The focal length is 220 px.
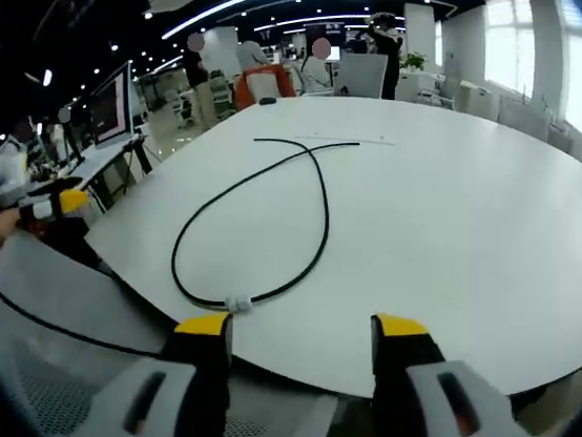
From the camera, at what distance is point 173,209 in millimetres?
450

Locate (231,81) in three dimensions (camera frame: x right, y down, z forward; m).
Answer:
(-1.071, -2.384, 3.244)

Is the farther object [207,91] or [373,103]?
[207,91]

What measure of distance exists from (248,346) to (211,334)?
0.167m

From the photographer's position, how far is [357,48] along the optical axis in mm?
2288

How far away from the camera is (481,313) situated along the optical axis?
0.183 meters

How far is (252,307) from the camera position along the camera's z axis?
260 mm

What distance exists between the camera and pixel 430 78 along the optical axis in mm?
2063

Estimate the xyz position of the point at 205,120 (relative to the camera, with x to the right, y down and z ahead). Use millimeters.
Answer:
(-1409, -1586, 3164)

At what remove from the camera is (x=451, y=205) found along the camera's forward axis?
1.090ft

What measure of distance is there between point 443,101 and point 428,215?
2.548 m

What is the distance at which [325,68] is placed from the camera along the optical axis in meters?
2.023

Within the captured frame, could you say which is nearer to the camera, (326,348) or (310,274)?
(326,348)

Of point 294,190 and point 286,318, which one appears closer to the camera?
point 286,318

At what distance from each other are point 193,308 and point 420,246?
334 mm

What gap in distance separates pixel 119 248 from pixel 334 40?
3.305 m

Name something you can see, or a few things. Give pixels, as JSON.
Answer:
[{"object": "cable", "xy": [323, 190]}]

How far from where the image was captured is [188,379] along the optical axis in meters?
0.051
